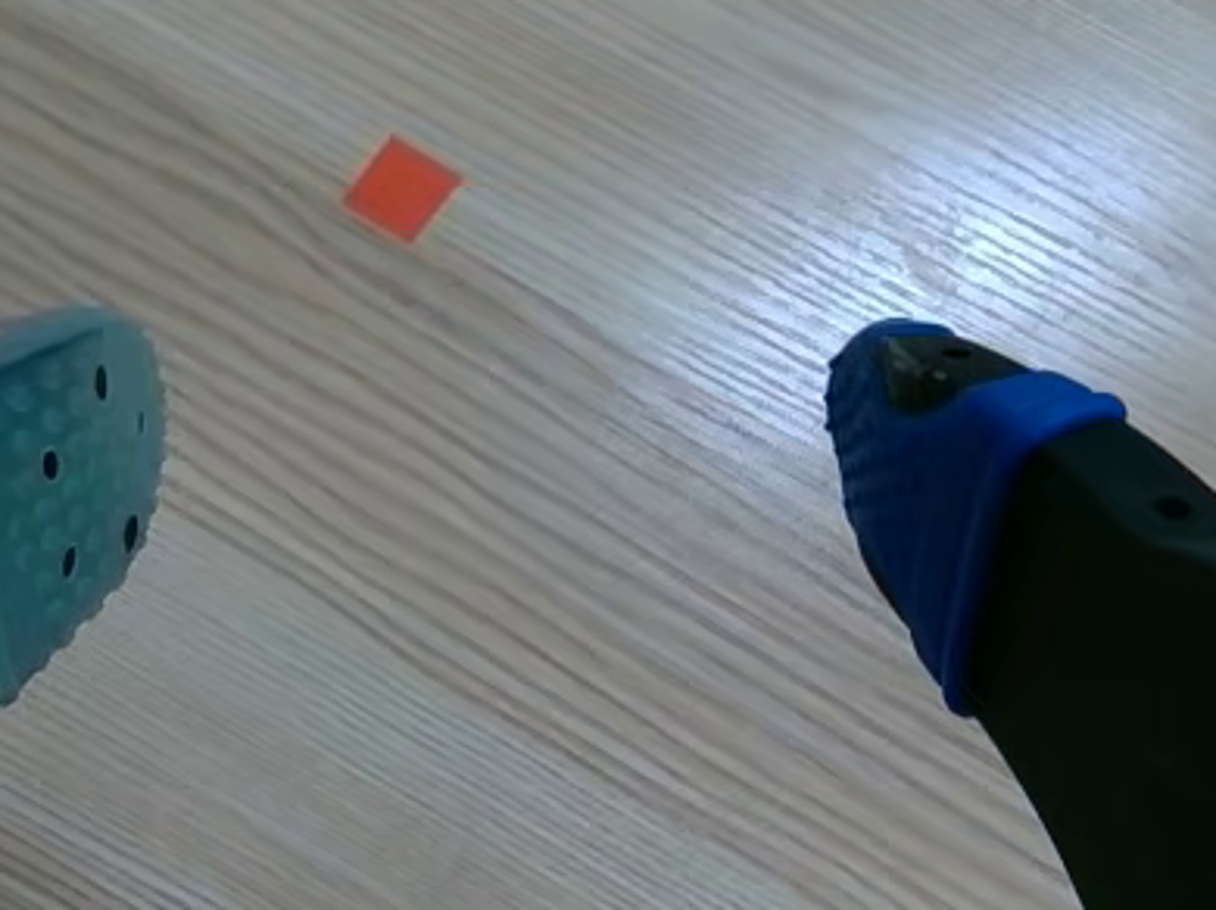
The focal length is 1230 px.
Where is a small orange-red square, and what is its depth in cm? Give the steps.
Pixel: (406, 188)
Opposite edges: (366, 166), (436, 213)
Apparent size = √((436 − 366)² + (213 − 166)²) = 84 px
True size ≈ 2.0 cm
Distance from the camera = focal length × true size / apparent size = 1230 × 2.0 / 84 = 29.3 cm
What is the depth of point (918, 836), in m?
0.25
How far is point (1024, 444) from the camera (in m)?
0.10
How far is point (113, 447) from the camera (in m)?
0.12
